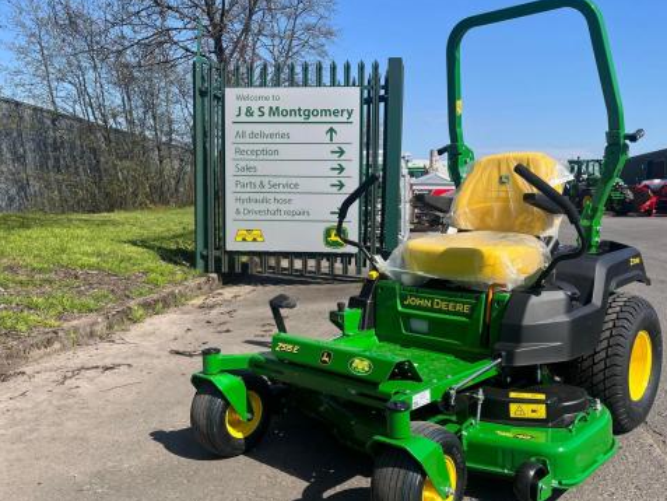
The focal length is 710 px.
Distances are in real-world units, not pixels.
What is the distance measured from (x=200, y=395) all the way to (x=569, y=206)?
2.04m

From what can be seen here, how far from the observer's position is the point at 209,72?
29.1 feet

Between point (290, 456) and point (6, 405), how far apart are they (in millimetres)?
1998

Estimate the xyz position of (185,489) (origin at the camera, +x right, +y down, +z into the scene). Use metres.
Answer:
(-0.71, 1.14, 3.36)

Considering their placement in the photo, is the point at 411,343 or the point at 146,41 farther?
the point at 146,41

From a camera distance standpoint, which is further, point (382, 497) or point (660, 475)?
point (660, 475)

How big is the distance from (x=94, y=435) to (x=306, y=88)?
18.7ft

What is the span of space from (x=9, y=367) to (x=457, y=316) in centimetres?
335

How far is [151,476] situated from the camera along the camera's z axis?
350 centimetres

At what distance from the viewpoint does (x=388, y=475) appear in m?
2.72

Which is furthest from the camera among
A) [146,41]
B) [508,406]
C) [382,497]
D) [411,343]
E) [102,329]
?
[146,41]

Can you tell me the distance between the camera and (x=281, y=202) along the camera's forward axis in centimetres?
900

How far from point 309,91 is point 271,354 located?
5652 millimetres

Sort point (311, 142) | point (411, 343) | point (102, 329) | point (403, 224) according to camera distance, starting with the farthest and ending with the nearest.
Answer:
point (403, 224), point (311, 142), point (102, 329), point (411, 343)

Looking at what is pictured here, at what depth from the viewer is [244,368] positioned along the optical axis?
376cm

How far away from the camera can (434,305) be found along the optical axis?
3805 mm

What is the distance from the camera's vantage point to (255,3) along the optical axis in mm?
18026

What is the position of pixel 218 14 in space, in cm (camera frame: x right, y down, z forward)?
(-282, -581, 1763)

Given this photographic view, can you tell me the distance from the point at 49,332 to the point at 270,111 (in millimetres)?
4209

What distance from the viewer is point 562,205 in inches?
130

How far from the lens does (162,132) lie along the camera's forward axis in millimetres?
22737

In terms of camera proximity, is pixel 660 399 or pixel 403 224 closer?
pixel 660 399

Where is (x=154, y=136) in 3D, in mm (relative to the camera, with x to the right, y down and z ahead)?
(-5587, -3558, 22315)
